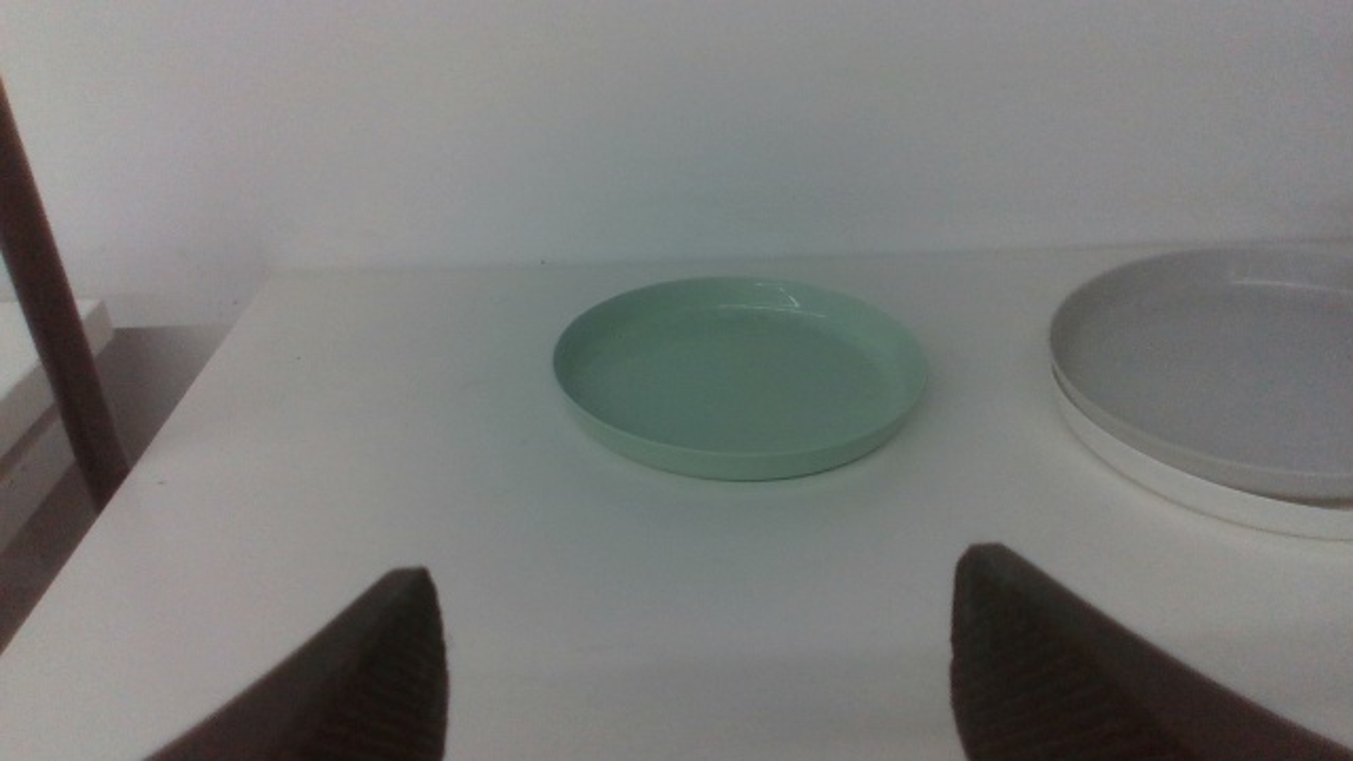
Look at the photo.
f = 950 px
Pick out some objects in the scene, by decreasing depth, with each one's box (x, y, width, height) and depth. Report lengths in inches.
1. white plate: [1051, 249, 302, 252]; 19.4 in
2. green plate: [554, 277, 372, 203]; 19.3 in
3. white plate: [1057, 389, 296, 152]; 14.4 in

